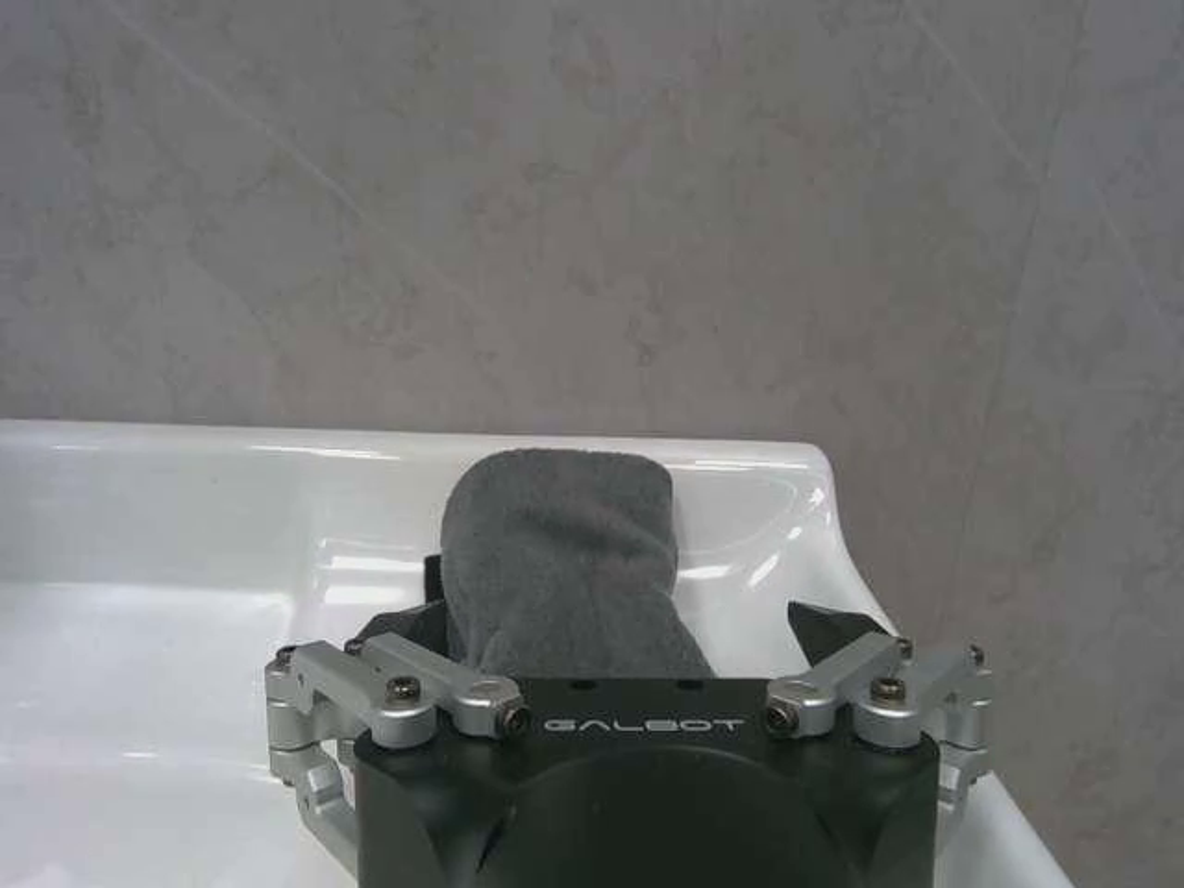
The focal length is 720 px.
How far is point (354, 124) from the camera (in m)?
0.261
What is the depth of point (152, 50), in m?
0.250
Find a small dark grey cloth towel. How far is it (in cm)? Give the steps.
Location: (557, 537)
Edges: (443, 563), (676, 563)
Apparent size = 676 - 443 = 233 px
Real size ≈ 7.7 cm
Distance = focal length * real size / apparent size = 720 * 7.7 / 233 = 23.8 cm
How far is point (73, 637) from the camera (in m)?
0.274
